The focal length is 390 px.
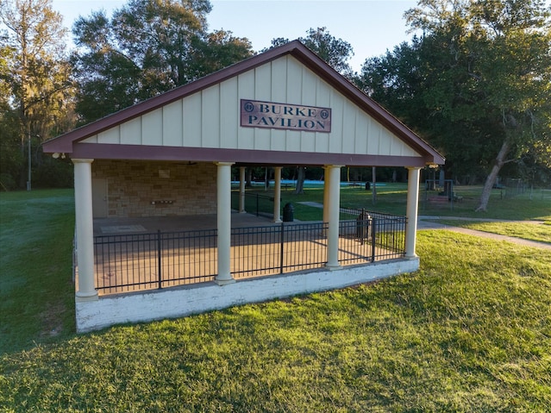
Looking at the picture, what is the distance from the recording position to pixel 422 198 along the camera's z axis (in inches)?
1132

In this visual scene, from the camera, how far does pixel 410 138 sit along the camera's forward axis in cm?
929

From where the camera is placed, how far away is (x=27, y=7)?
37067 millimetres

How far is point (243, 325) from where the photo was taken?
6632 millimetres

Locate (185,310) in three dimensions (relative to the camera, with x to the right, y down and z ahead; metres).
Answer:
(-1.61, 1.87, 6.99)

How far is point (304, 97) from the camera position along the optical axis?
26.5ft

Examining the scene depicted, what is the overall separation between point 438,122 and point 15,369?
25358 mm

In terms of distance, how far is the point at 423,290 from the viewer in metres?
8.57

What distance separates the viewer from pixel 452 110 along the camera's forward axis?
21.4m

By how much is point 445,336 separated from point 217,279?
13.6 ft

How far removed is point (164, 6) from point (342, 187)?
2750cm

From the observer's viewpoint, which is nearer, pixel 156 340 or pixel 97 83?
pixel 156 340

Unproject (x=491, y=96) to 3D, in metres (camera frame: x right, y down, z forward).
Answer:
(10.51, -5.38, 19.00)

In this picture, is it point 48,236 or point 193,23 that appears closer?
point 48,236

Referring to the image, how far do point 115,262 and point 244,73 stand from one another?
499cm

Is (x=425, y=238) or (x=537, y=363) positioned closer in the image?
(x=537, y=363)

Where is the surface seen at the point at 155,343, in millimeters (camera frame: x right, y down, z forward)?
(-1828, 2091, 5935)

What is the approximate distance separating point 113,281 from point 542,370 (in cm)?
724

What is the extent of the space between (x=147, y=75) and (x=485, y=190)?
70.7 ft

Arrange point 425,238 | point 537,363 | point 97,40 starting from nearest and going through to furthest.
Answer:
1. point 537,363
2. point 425,238
3. point 97,40

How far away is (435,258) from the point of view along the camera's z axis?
35.0 feet

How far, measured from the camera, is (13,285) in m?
9.07

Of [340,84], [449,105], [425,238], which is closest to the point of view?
[340,84]
